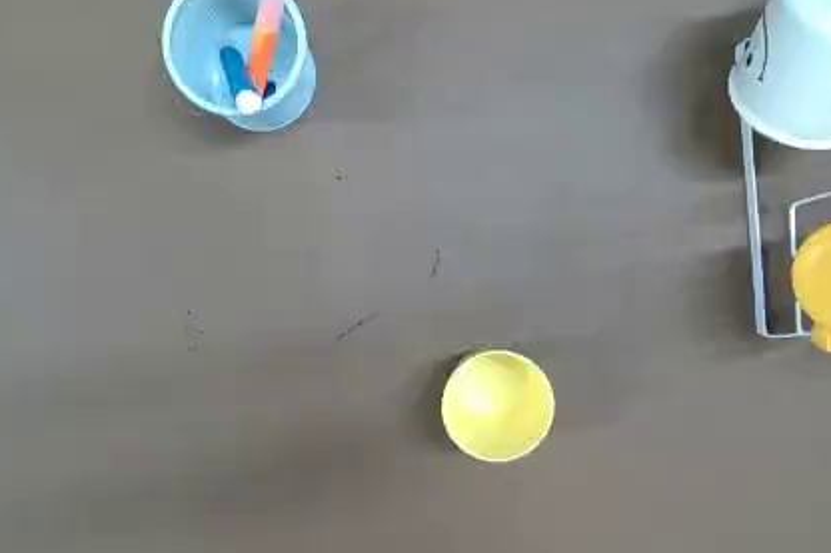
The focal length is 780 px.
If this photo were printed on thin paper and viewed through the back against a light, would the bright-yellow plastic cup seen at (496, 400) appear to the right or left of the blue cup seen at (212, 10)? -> Left.
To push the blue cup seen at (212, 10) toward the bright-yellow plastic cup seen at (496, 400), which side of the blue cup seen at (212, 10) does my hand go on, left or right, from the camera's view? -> Left.
